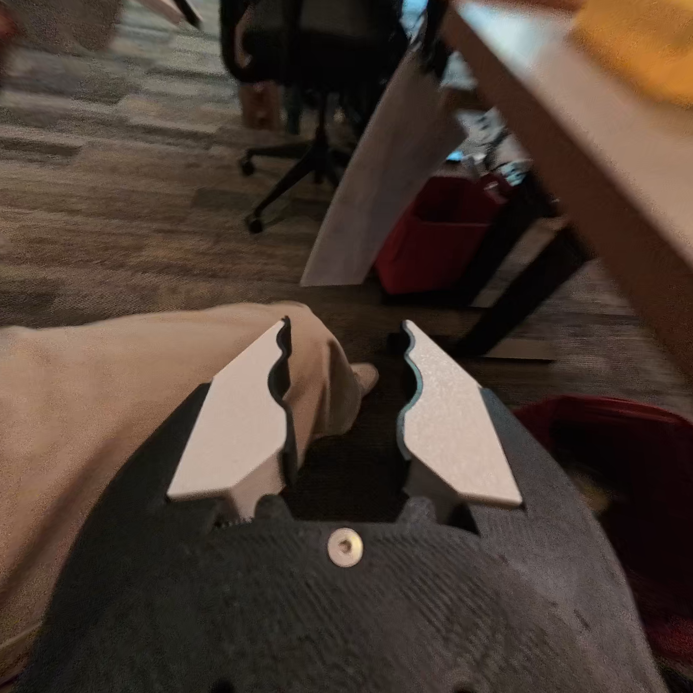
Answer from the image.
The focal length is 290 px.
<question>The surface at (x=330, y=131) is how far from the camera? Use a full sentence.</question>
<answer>Relative to the camera, the surface at (x=330, y=131) sits at a depth of 1.620 m.</answer>
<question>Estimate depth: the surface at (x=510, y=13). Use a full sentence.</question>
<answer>The picture puts the surface at (x=510, y=13) at a depth of 0.335 m.</answer>
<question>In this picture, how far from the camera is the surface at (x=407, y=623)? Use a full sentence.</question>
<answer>The distance between the lens and the surface at (x=407, y=623) is 0.042 m.</answer>
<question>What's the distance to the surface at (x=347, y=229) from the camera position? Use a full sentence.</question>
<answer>Looking through the camera, the surface at (x=347, y=229) is about 0.643 m away.</answer>
